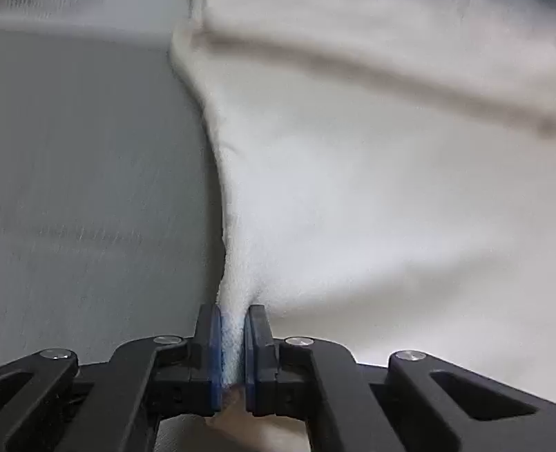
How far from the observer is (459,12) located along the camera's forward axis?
2.074 feet

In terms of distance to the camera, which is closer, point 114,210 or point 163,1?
point 114,210

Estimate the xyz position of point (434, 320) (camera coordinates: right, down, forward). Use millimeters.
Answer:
(98, 59, 307)

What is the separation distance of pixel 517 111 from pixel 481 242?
20.9 centimetres

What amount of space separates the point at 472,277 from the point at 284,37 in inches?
10.24

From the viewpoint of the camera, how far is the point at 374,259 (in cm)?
33.1

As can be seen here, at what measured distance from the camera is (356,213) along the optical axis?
1.159 feet

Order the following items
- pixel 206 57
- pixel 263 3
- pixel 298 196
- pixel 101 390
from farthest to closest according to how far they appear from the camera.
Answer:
pixel 263 3
pixel 206 57
pixel 298 196
pixel 101 390

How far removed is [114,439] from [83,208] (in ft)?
0.84

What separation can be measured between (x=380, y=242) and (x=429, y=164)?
10.4cm

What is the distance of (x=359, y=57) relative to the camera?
45.8 cm

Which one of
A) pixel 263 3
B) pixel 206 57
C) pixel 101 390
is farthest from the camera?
pixel 263 3

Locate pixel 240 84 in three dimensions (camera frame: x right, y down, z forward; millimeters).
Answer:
(-30, -112, 399)

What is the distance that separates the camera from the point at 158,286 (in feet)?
0.94

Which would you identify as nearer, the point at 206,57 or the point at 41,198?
the point at 41,198

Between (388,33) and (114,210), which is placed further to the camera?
(388,33)

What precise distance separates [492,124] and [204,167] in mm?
297

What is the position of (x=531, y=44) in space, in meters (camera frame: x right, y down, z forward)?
(0.350, -0.238, 0.608)

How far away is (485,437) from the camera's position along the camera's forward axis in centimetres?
6.8

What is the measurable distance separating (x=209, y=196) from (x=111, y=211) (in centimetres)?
6.5

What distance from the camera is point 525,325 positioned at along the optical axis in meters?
0.32

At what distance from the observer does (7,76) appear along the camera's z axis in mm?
346

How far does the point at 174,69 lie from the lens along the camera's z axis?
0.40 metres
